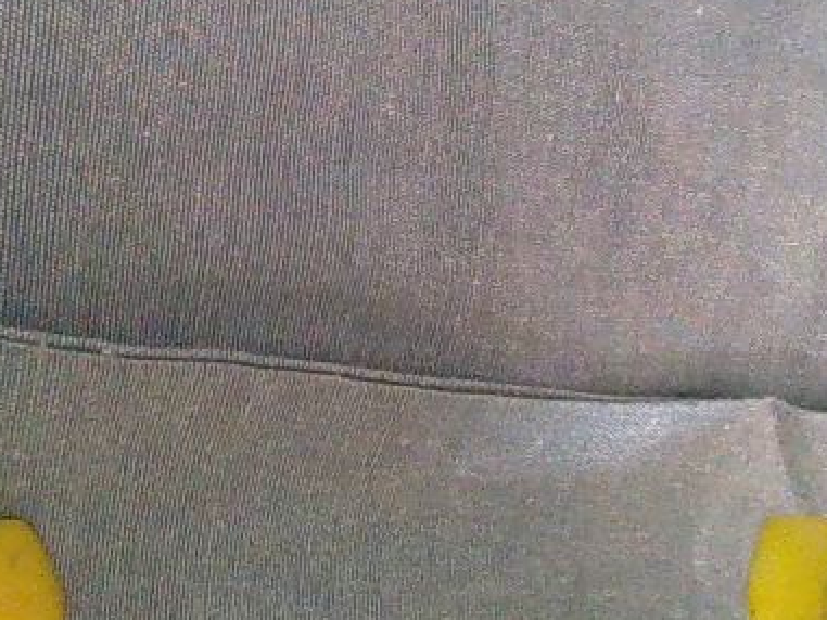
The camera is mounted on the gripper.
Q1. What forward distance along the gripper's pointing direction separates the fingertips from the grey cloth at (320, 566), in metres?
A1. 0.006 metres

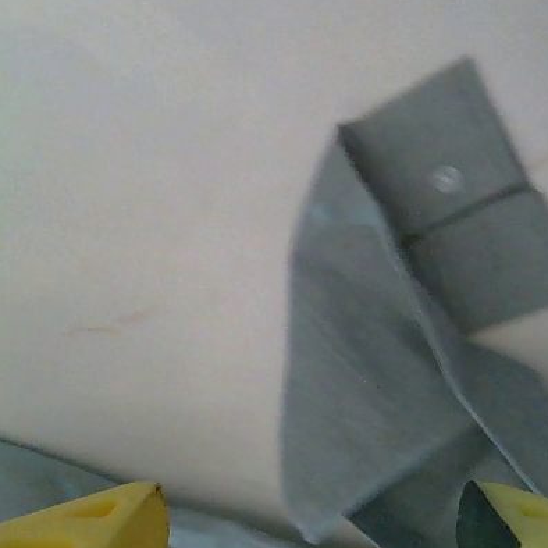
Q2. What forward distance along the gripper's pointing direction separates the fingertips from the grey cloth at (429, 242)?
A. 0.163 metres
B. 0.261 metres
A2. A

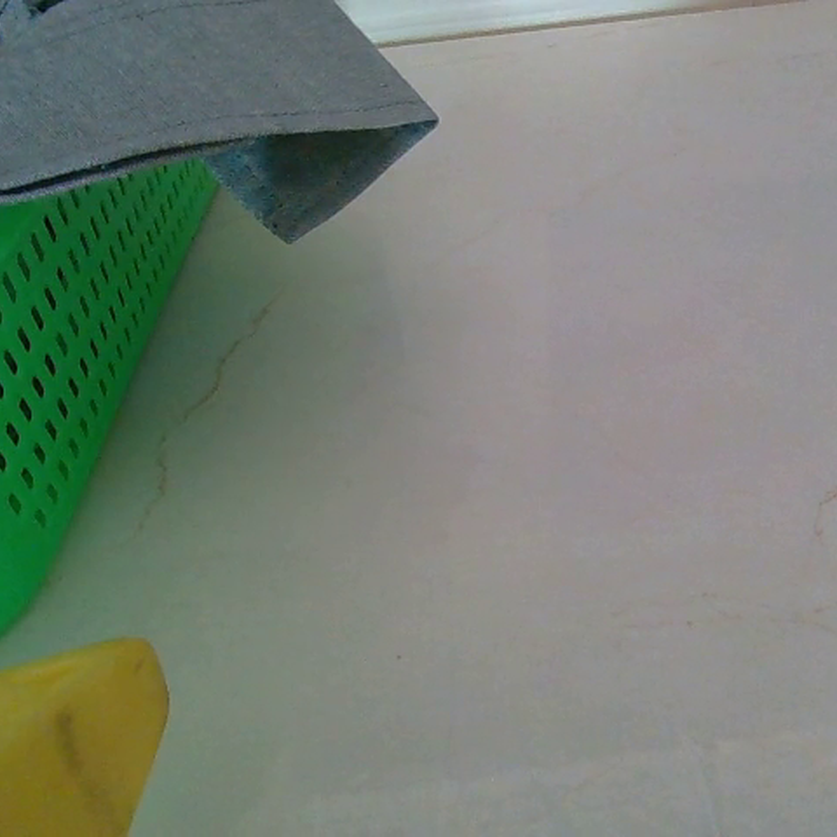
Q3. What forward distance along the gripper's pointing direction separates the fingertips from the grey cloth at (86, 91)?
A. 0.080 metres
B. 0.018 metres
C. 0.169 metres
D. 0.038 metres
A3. A

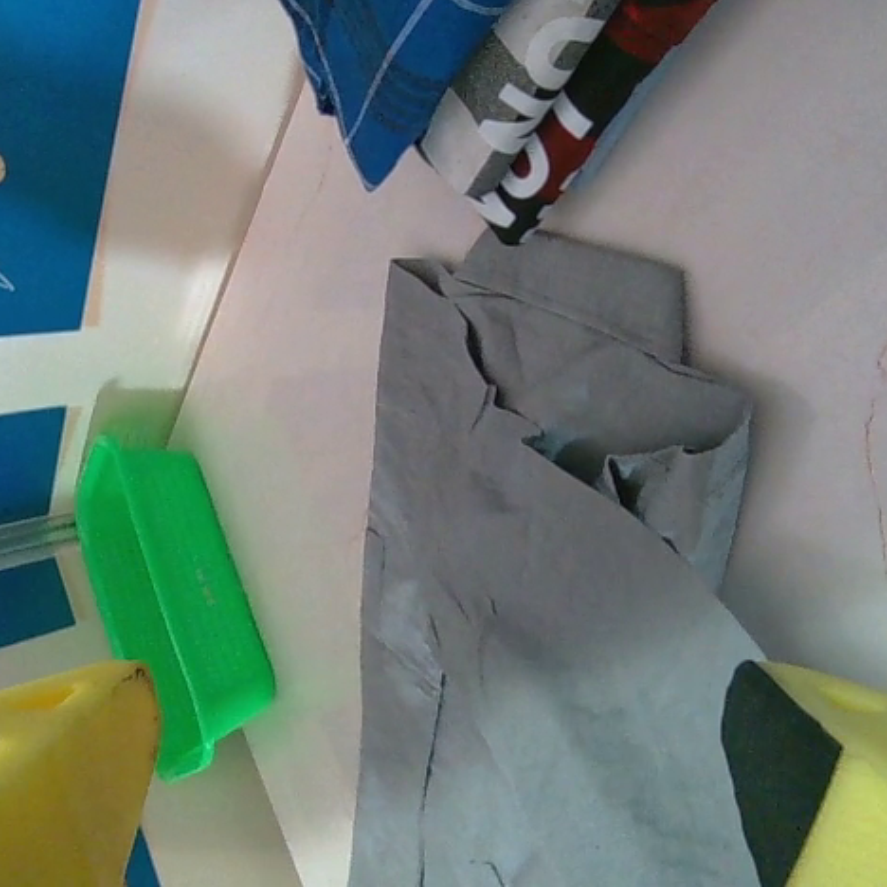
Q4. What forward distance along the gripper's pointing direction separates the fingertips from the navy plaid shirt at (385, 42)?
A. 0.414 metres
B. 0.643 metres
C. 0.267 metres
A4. C

